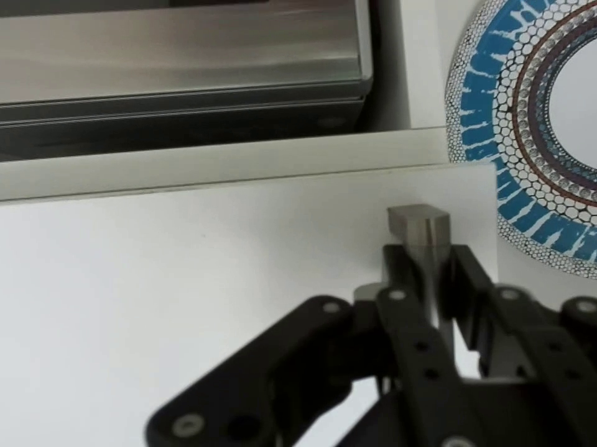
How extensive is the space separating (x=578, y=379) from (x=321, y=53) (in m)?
0.201

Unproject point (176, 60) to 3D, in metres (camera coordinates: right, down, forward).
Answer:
(-0.062, -0.084, 0.242)

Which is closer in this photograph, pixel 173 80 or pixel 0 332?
pixel 0 332

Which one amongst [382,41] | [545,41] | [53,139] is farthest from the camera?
[545,41]

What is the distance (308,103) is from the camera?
0.880 feet

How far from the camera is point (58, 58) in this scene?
0.244 meters

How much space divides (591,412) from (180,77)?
228 millimetres

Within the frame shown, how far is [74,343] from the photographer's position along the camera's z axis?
8.32 inches

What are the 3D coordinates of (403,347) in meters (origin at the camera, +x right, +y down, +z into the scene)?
(0.022, 0.026, 0.095)

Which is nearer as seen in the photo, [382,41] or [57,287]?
[57,287]

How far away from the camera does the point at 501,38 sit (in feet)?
1.890

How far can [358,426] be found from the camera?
85mm

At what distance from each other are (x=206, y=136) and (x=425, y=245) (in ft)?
0.699

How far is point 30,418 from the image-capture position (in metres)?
0.222

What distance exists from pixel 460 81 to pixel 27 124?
20.26 inches

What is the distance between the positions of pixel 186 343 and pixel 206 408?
125 millimetres

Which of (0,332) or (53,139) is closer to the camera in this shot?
(0,332)

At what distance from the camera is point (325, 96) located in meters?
0.258

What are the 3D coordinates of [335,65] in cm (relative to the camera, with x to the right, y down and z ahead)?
(2.0, -8.3, 23.9)

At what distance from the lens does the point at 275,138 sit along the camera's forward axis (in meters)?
0.342

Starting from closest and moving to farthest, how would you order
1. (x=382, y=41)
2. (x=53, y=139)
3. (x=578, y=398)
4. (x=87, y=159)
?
1. (x=578, y=398)
2. (x=87, y=159)
3. (x=382, y=41)
4. (x=53, y=139)

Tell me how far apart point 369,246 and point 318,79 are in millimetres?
99

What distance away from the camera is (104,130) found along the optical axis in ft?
0.972
